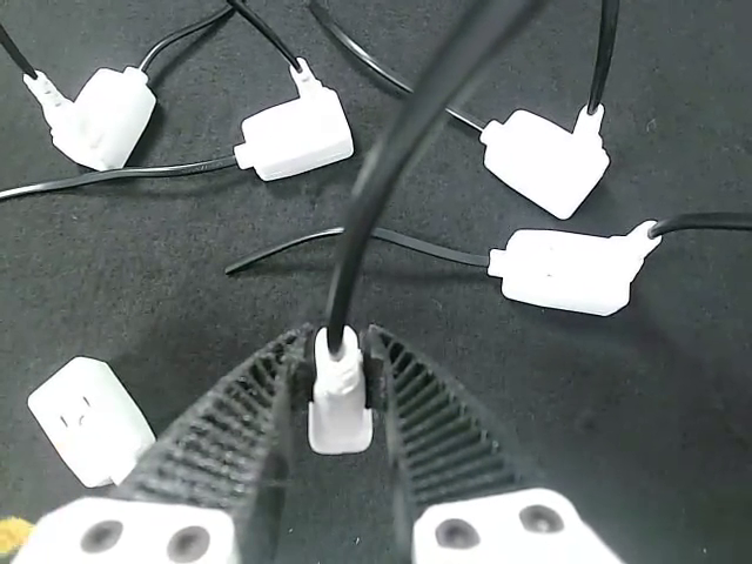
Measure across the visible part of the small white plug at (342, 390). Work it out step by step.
Actual size ≈ 1.2 cm
Endpoints: (313, 390), (364, 390)
Apparent size = 364 − 313 = 51 px
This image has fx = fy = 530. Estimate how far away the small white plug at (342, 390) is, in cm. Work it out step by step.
Distance from the camera = focal length × actual size / apparent size = 530 × 1.2 / 51 = 12.5 cm
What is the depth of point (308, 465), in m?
0.223
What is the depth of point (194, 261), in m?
0.256
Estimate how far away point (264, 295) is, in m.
0.247
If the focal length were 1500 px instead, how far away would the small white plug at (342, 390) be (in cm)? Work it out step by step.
Distance from the camera = focal length × actual size / apparent size = 1500 × 1.2 / 51 = 35.3 cm
